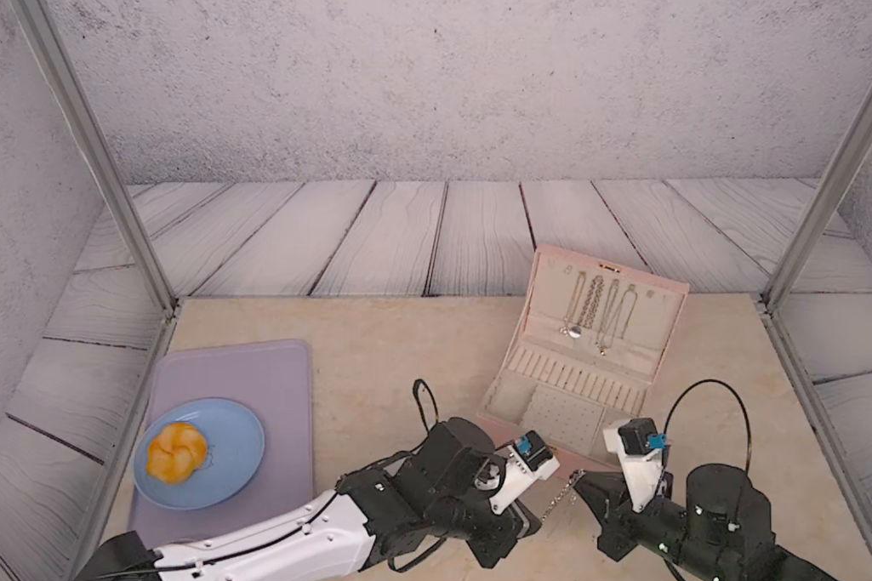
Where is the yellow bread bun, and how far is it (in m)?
(175, 454), 0.978 m
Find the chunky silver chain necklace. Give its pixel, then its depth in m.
(589, 312), 1.009 m
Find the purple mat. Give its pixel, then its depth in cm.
(282, 396), 107.7 cm
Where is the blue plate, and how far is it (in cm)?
(235, 434), 102.6 cm
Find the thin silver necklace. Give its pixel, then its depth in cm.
(632, 296), 96.1 cm
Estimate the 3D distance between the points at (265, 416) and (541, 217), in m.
0.58
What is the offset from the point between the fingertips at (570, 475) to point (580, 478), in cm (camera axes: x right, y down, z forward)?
0.8, -0.1, -1.8
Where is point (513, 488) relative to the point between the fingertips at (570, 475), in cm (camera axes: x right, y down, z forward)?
-7.4, 0.2, -5.7
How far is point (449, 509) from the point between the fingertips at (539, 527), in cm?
16.5
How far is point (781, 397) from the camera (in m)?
1.09
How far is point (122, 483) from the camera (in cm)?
99.1
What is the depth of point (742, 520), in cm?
55.1
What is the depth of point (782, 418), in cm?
106.9
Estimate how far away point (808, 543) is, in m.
0.93
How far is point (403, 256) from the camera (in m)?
1.20
